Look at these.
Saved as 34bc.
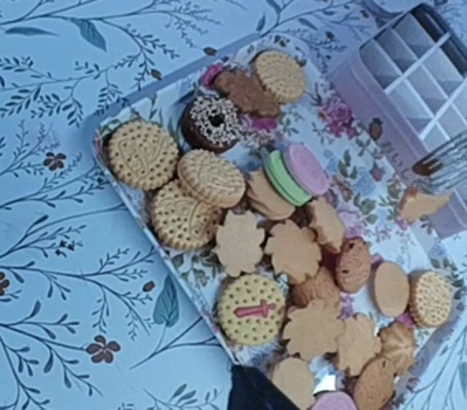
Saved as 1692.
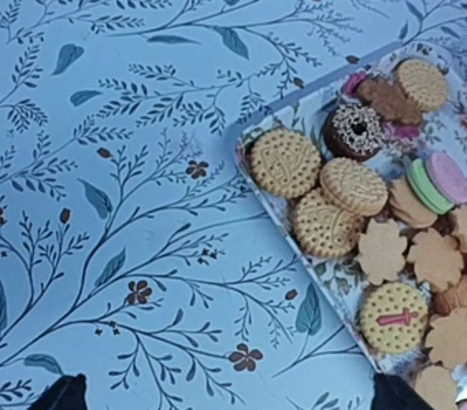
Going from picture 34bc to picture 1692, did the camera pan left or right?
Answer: left
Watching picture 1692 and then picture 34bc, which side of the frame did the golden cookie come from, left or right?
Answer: right
